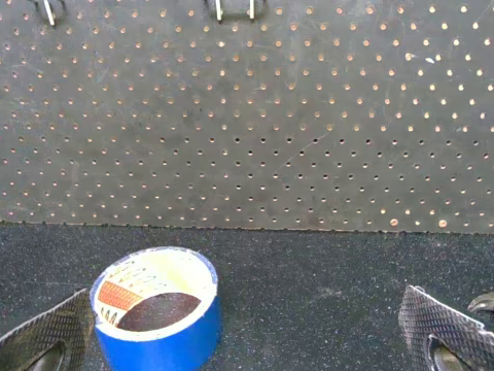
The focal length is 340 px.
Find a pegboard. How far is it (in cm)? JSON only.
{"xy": [332, 114], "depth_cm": 32.2}
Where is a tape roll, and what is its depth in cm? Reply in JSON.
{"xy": [153, 299], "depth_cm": 29.6}
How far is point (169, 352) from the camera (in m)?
0.217
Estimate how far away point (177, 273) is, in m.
0.292
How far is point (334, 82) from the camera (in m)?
0.309
